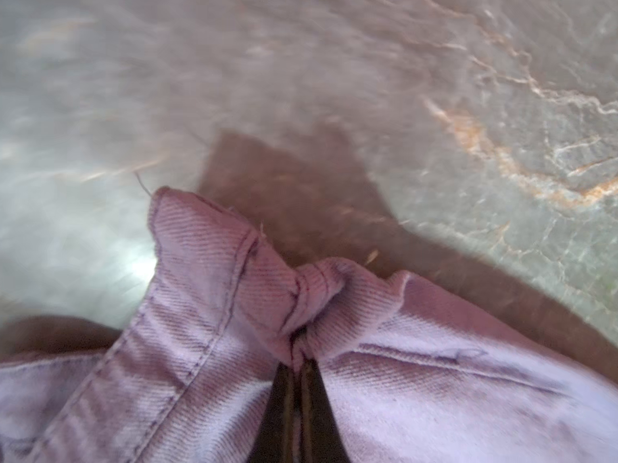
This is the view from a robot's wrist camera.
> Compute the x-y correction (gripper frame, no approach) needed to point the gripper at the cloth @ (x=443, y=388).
0.061 meters right, 0.022 meters down
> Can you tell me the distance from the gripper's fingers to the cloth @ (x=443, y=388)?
Roughly 0.066 meters
